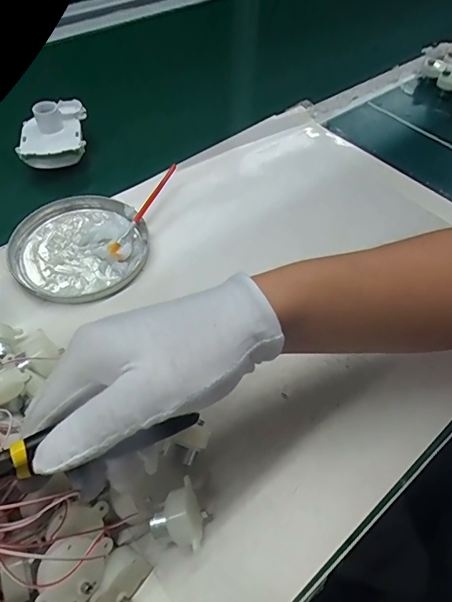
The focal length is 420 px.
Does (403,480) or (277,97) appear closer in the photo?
(403,480)

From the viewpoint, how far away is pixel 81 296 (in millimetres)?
376

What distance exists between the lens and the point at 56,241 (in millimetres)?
416

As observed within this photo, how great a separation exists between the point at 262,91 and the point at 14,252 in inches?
29.09

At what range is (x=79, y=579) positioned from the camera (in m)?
0.221

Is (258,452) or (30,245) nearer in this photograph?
(258,452)

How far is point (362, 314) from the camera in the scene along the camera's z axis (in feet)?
0.825

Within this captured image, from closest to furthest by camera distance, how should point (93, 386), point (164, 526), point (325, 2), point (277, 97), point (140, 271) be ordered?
point (93, 386) < point (164, 526) < point (140, 271) < point (325, 2) < point (277, 97)

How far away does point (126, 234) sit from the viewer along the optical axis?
1.322 feet

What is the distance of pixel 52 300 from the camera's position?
0.374 m

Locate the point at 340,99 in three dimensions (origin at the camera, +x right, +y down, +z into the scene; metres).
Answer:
(0.162, -0.287, 0.604)

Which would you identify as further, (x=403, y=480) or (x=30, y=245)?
(x=30, y=245)

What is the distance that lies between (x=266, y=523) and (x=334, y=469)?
0.063 m

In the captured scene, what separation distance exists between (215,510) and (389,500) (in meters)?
0.120

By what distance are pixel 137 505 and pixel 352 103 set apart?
571mm

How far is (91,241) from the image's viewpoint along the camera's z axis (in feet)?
1.370

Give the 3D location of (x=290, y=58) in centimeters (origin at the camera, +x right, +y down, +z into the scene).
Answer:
(12.6, -47.8, 83.8)

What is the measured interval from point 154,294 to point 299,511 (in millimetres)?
218

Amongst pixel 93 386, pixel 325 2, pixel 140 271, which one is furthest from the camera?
pixel 325 2

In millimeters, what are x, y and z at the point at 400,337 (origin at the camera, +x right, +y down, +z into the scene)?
(110, 23, 267)

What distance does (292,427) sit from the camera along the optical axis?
320 mm

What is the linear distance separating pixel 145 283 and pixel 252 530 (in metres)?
0.224

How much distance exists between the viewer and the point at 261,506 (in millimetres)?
288
